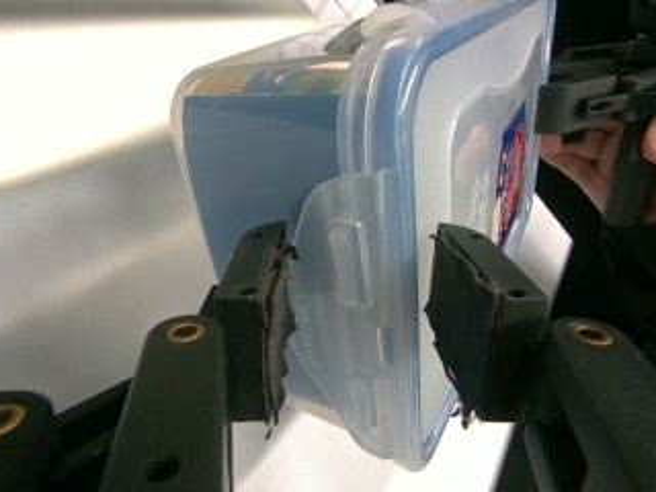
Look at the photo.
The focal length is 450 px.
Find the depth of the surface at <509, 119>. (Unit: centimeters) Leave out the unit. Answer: 19.0
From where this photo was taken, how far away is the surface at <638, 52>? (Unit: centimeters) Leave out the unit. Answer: 25.9
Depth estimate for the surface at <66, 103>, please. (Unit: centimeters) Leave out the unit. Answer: 21.4
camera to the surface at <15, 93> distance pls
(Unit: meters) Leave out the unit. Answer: 0.200
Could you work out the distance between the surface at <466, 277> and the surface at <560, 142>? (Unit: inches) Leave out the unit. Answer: 9.7
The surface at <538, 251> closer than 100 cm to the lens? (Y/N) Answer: Y
